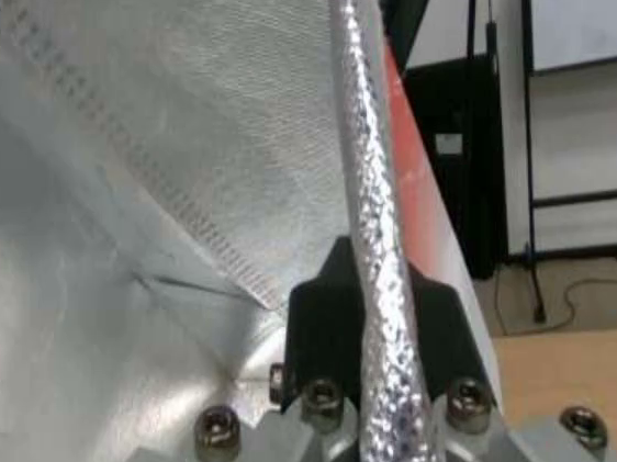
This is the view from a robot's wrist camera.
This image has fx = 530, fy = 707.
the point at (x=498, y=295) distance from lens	98 inches
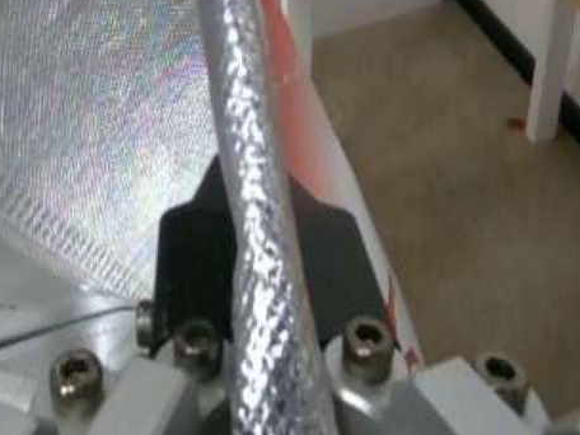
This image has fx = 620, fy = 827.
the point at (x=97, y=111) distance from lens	7 inches
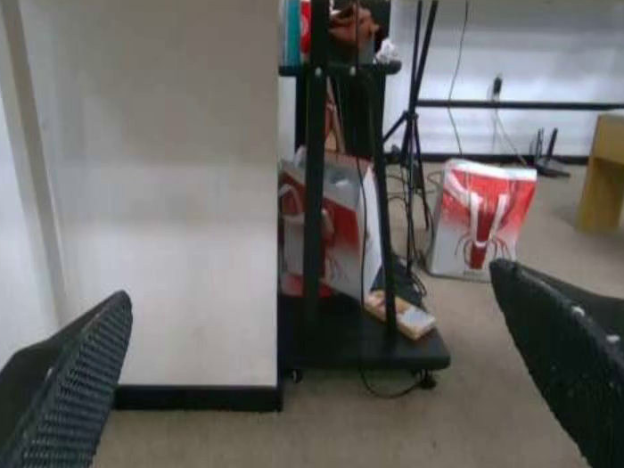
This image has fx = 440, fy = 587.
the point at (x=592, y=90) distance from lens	116 inches
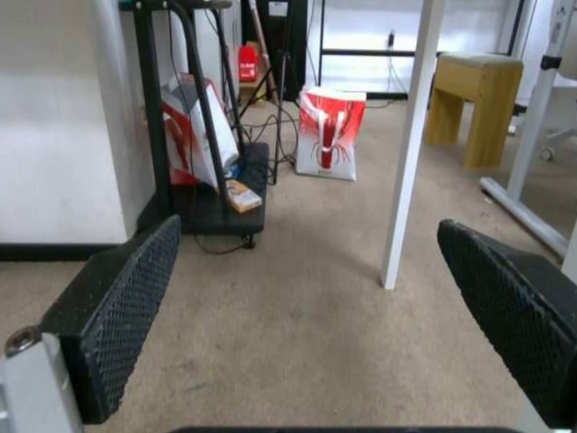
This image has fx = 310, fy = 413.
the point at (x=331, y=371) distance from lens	27 inches
